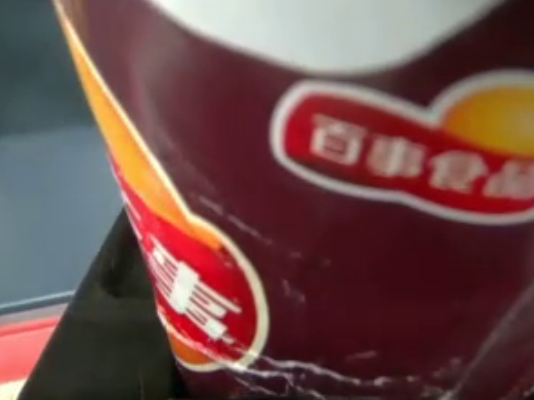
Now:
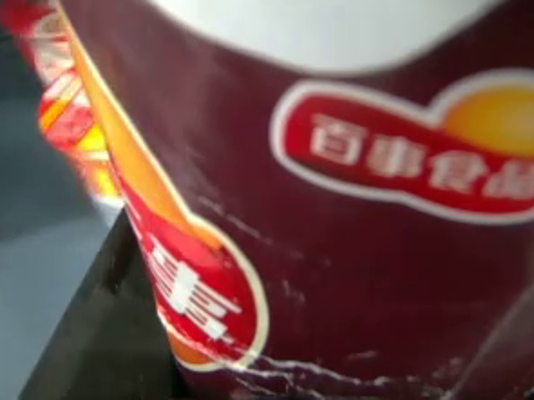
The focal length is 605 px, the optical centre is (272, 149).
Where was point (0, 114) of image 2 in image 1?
[25, 10]
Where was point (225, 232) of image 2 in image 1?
on the gripper
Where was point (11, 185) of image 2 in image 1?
[28, 81]
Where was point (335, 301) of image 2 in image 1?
on the gripper
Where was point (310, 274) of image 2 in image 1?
on the gripper
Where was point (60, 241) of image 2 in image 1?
[70, 145]
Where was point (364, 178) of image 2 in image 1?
on the gripper
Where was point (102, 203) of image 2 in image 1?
hidden
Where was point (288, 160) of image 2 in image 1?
on the gripper
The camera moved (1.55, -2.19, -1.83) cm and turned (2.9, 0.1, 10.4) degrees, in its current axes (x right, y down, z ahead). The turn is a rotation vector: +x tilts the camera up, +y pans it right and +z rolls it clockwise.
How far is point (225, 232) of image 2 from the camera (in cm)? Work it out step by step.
Same point in image 1: it moves with the camera, so can't triangulate
Estimated depth: about 4.9 cm
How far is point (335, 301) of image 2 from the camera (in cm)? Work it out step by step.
Same point in image 1: it moves with the camera, so can't triangulate
Estimated depth: about 5.3 cm
